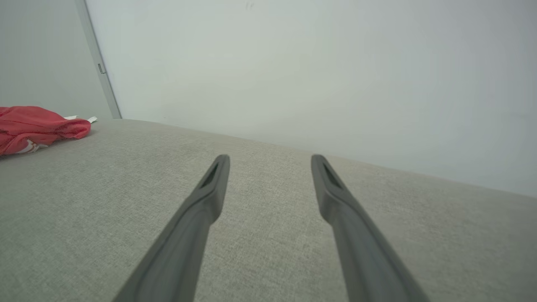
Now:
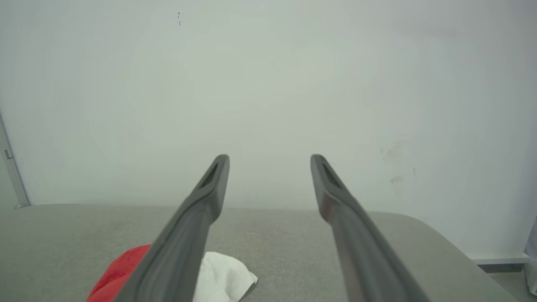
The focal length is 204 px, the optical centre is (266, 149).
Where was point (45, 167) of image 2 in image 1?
[134, 85]
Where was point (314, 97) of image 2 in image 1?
out of view
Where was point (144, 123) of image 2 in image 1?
[229, 30]
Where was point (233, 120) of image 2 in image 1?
[356, 23]
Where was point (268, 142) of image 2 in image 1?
[409, 65]
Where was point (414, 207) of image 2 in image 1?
out of view
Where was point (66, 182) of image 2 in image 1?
[152, 102]
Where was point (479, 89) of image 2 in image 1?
out of view
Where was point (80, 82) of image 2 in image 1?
out of view
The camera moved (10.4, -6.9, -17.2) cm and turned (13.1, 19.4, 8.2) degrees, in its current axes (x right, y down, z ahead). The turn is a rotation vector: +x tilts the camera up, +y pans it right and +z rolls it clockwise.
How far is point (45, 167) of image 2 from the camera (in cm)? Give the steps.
In image 1: (134, 85)
Lens distortion: too large to triangulate
Depth ≈ 75.0 cm
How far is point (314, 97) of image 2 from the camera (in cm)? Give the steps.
In image 1: out of view, so can't triangulate
Depth ≈ 60.9 cm
